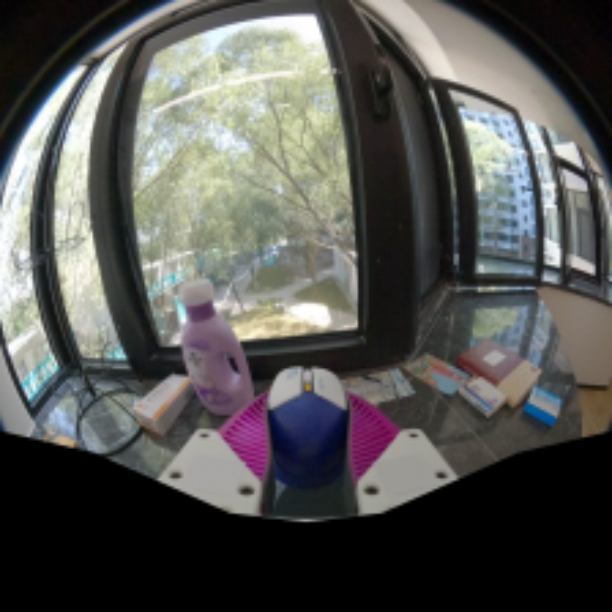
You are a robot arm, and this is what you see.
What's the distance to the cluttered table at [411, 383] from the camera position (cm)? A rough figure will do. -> About 47 centimeters
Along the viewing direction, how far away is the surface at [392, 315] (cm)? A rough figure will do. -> About 50 centimeters
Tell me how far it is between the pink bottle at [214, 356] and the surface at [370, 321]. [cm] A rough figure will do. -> About 32 centimeters
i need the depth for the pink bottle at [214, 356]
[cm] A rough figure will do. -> About 39 centimeters
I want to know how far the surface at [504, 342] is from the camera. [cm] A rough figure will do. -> About 52 centimeters
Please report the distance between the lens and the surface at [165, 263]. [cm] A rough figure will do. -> About 50 centimeters
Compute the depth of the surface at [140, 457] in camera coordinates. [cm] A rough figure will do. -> About 29 centimeters
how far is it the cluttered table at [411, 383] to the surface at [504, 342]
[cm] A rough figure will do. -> About 37 centimeters
